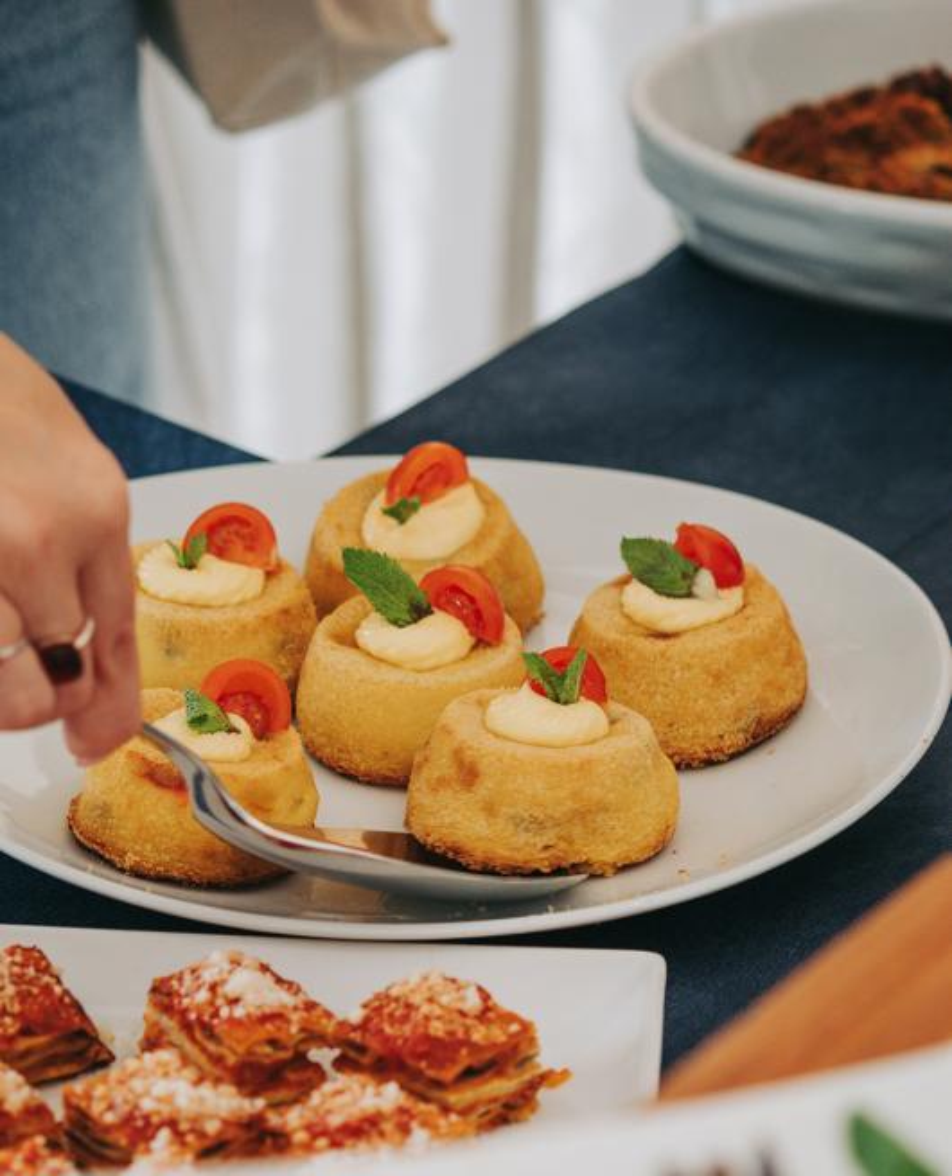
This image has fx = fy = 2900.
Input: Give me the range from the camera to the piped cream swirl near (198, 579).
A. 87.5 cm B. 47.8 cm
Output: A.
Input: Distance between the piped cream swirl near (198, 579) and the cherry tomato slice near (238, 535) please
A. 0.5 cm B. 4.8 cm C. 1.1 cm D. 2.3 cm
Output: D.
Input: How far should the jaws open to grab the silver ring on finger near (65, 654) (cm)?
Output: 1.7 cm.
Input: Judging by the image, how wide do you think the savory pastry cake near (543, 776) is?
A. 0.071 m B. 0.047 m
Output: A.
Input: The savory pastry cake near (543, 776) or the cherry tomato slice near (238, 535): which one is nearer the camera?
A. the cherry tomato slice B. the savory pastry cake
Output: B.
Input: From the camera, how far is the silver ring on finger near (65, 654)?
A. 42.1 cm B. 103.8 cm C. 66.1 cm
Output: C.
